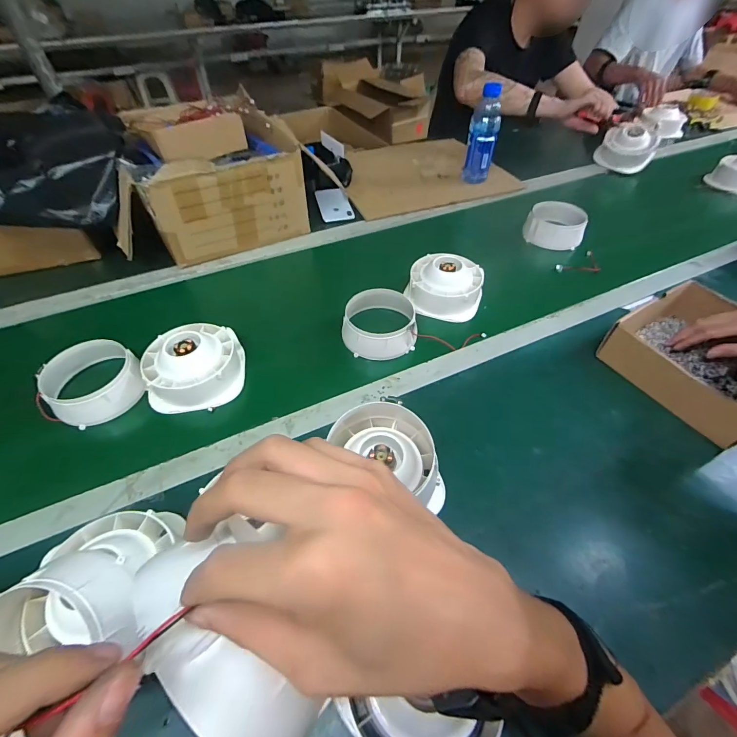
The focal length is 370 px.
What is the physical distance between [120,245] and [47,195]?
0.125 metres

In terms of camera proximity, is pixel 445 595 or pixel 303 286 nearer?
pixel 445 595

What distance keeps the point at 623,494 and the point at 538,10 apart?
4.724 ft

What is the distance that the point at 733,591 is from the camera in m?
0.370

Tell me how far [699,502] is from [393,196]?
2.794 feet

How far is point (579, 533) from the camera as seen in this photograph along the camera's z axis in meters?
0.418

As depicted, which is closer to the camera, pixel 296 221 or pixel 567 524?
pixel 567 524

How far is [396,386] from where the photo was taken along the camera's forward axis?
54.4cm

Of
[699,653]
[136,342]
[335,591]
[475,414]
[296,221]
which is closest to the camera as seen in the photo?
[335,591]

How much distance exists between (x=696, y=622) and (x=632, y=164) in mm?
1099

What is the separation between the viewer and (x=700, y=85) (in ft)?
4.659

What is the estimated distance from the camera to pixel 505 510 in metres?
0.433

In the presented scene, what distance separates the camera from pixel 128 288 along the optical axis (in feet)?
2.317

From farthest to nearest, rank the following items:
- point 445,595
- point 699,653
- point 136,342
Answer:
1. point 136,342
2. point 699,653
3. point 445,595

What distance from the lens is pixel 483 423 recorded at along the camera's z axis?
1.677 feet

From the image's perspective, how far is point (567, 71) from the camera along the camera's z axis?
124.2 cm

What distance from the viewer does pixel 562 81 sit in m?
1.266

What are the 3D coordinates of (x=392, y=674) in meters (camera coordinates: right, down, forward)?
(0.008, 0.109, 0.130)

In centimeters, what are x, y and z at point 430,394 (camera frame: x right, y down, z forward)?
(9.1, 3.8, 53.4)

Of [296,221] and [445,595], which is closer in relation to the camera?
[445,595]

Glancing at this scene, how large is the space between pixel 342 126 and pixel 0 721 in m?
1.872

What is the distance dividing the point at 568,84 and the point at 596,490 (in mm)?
1461

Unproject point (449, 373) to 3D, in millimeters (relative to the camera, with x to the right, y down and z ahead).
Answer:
(124, 7, 561)
